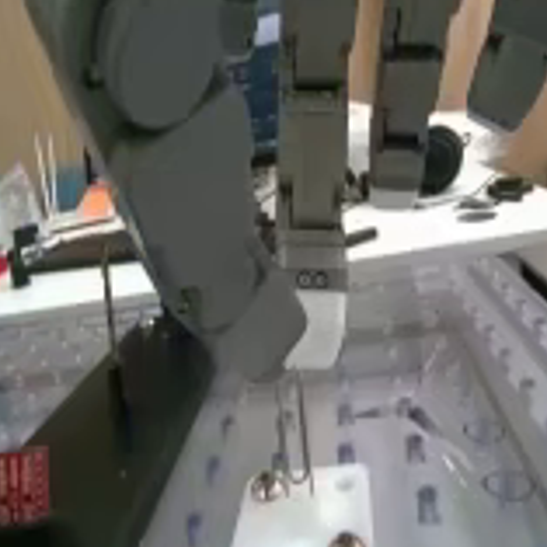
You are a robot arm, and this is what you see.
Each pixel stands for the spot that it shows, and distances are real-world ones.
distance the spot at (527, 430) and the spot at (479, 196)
Around 70.2 centimetres

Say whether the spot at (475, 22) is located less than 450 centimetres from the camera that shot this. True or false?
True

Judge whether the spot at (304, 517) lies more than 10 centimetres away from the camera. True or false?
True

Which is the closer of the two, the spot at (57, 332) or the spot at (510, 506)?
The spot at (510, 506)

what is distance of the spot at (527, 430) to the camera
Around 16.6 centimetres

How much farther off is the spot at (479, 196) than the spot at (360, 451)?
Around 62.5 centimetres

